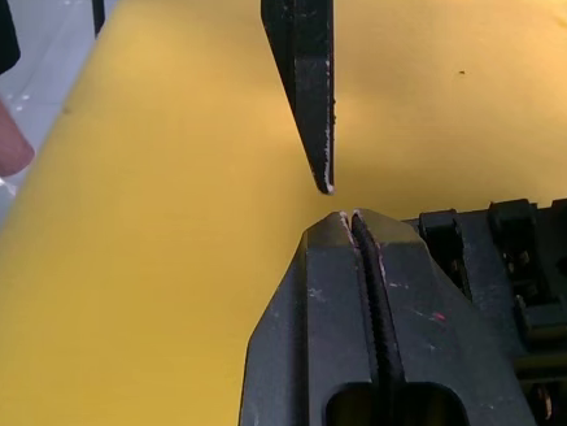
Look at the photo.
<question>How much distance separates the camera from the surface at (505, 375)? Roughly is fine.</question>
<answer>It's 2in away.</answer>
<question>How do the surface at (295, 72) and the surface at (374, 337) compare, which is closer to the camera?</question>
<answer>the surface at (374, 337)</answer>
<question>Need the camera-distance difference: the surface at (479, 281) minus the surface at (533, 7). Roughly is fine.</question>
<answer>Roughly -4in.</answer>
